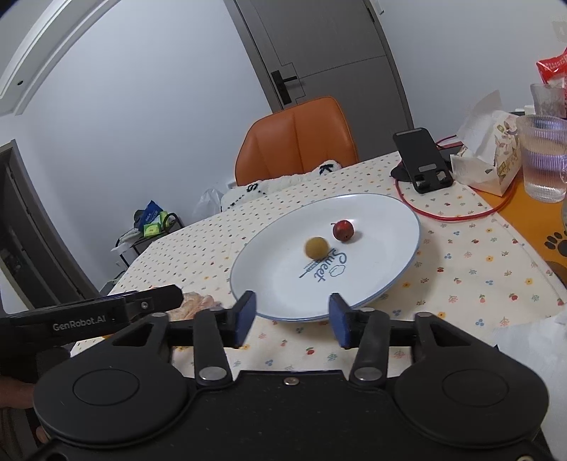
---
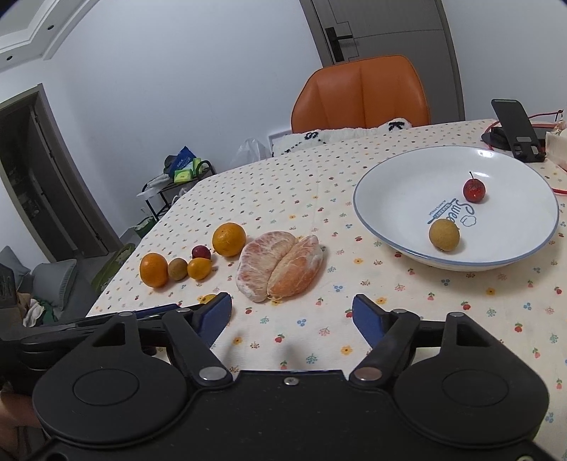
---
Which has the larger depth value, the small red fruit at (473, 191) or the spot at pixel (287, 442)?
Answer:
the small red fruit at (473, 191)
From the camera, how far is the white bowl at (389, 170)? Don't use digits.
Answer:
two hundred eighty-three millimetres
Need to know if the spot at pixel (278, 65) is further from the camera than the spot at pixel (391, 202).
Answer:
yes
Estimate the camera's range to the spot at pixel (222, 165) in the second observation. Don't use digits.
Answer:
one thousand nine hundred thirty-six millimetres
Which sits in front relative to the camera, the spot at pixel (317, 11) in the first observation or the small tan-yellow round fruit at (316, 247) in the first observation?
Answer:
the small tan-yellow round fruit at (316, 247) in the first observation
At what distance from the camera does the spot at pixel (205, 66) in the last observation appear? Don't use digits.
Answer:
one thousand four hundred eighty millimetres
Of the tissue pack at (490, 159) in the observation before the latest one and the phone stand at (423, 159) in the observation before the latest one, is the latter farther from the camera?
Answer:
yes
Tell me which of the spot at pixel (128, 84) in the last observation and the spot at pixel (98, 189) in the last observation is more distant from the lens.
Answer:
the spot at pixel (98, 189) in the last observation
